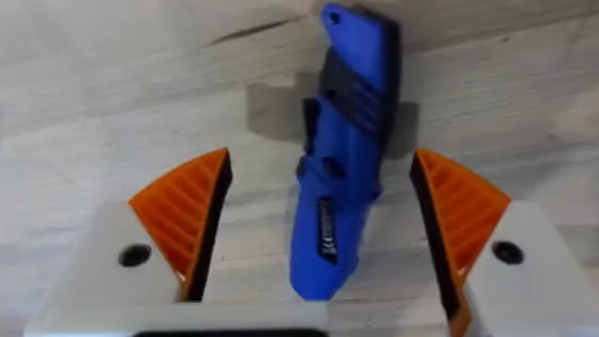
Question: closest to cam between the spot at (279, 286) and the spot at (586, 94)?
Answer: the spot at (586, 94)

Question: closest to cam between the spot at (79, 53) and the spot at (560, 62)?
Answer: the spot at (560, 62)

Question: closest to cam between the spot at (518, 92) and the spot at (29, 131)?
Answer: the spot at (518, 92)

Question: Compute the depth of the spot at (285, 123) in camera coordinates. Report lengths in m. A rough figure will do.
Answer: 0.27 m

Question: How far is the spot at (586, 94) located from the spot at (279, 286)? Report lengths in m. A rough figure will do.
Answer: 0.26 m

